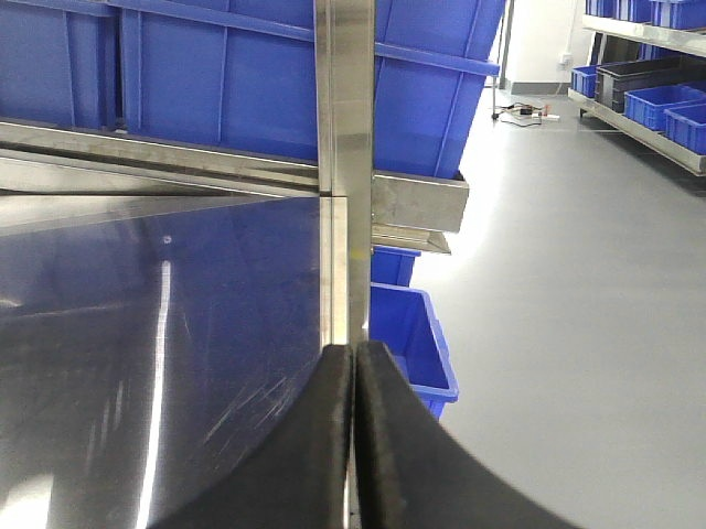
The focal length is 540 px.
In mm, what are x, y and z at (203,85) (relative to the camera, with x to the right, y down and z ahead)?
(-188, -203, 690)

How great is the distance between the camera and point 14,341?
39.5cm

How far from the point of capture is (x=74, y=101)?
0.694 meters

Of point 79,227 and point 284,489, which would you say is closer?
point 284,489

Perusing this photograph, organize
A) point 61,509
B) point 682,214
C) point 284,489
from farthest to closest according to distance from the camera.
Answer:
point 682,214 > point 61,509 > point 284,489

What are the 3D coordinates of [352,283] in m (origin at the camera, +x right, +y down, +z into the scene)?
(0.000, 0.049, 0.702)

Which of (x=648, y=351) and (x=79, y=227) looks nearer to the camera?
(x=79, y=227)

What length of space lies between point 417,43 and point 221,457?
21.31 inches

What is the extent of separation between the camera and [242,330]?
409mm

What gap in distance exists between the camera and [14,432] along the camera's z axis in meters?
0.316

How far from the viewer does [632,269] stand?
211.5cm

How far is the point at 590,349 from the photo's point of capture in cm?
166.4

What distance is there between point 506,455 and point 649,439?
14.38 inches

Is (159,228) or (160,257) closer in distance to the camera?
(160,257)

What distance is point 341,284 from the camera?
0.473 metres

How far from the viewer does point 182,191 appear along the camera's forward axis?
66.6cm

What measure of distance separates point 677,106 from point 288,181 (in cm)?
302.9

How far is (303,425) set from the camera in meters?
0.083

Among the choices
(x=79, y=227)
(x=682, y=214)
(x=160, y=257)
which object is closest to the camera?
(x=160, y=257)

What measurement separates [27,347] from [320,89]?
1.249 ft

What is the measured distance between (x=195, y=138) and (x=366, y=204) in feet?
0.817

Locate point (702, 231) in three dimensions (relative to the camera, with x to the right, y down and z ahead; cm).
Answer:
(153.7, -6.3, 242.0)

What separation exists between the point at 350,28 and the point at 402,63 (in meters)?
0.123
